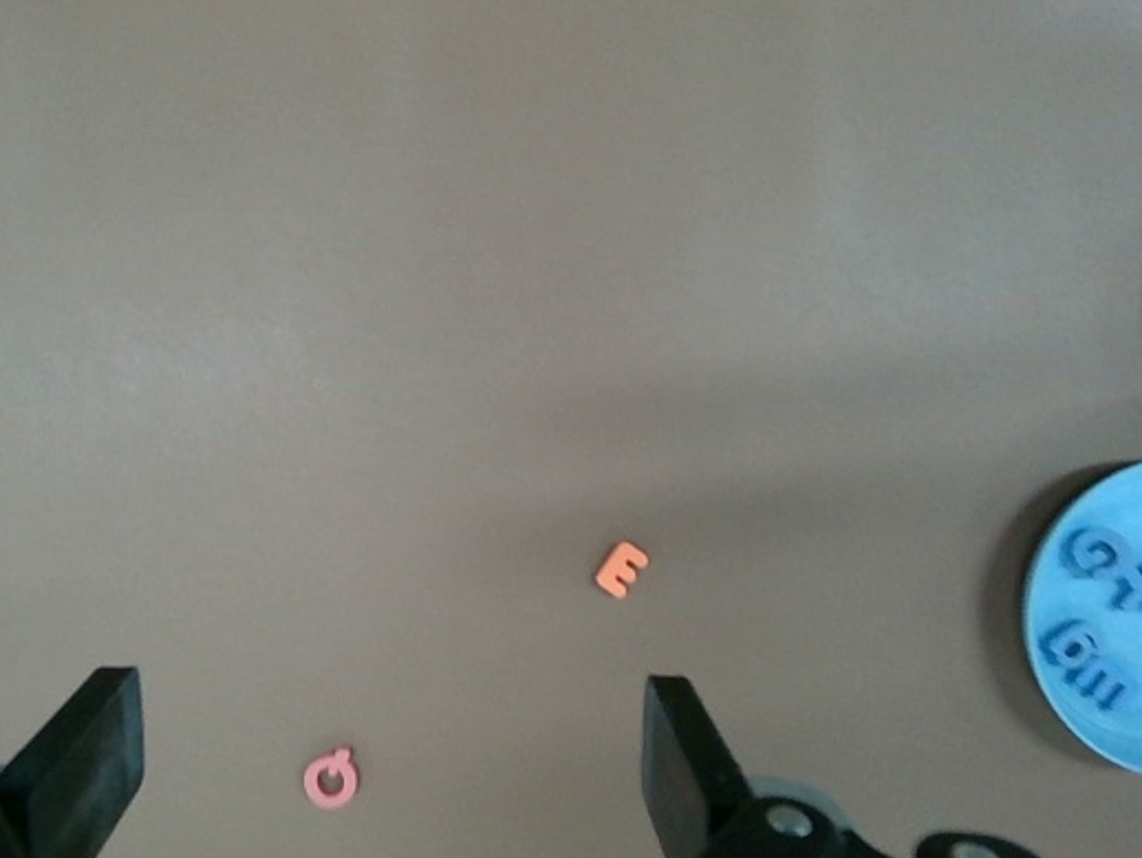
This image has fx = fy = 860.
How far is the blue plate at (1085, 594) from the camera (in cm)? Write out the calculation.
Physical span ≈ 15.4 cm
Opposite edges: (1085, 492), (1085, 742)
Span in pixels = 742 − 492 = 250 px
Distance from the camera = focal length × physical span ÷ span in pixels = 860 × 15.4 ÷ 250 = 53.0 cm
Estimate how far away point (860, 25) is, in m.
0.540
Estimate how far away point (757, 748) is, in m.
0.543
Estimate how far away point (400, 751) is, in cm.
54.3
